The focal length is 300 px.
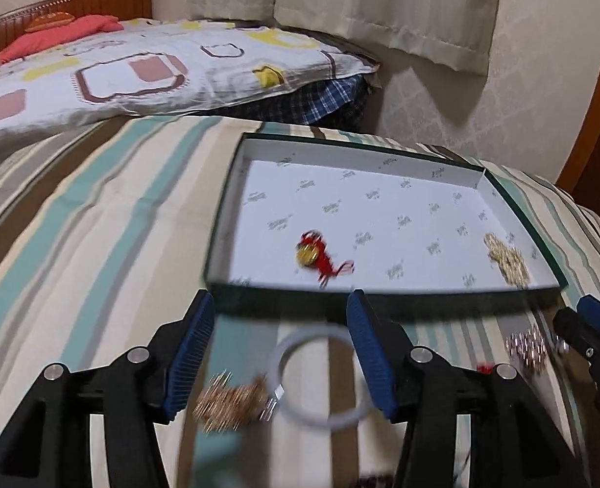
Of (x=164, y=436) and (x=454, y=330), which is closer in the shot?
(x=164, y=436)

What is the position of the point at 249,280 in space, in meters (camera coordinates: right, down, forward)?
(-0.037, 0.027, 0.219)

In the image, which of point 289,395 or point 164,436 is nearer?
point 164,436

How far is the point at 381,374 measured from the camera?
0.250 ft

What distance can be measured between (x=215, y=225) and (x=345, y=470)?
0.588 feet

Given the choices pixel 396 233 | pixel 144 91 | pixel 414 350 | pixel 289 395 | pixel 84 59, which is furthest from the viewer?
pixel 84 59

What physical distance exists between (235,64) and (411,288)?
69.0cm

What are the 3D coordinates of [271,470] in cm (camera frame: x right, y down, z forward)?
(-1.3, 12.2, 12.8)

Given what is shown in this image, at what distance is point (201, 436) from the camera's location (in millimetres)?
135

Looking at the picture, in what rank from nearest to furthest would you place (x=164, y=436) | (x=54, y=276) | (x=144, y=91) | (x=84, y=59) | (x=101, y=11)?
(x=164, y=436)
(x=54, y=276)
(x=144, y=91)
(x=84, y=59)
(x=101, y=11)

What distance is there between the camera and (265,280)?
0.22 metres

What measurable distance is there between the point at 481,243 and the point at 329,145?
20.6cm

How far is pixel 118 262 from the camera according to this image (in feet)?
0.68

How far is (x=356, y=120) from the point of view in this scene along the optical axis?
105.1cm

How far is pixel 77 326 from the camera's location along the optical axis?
0.16 metres

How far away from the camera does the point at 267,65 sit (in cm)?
68.6

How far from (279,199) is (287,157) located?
0.242 feet

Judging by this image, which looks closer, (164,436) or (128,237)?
(164,436)

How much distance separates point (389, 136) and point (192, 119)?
0.81 metres

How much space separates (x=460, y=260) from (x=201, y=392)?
0.821 feet

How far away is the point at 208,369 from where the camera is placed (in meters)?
0.17

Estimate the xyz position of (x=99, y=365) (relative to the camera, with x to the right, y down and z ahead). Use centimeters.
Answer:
(-12.4, 8.0, 14.8)

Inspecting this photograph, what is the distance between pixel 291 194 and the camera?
0.30 meters
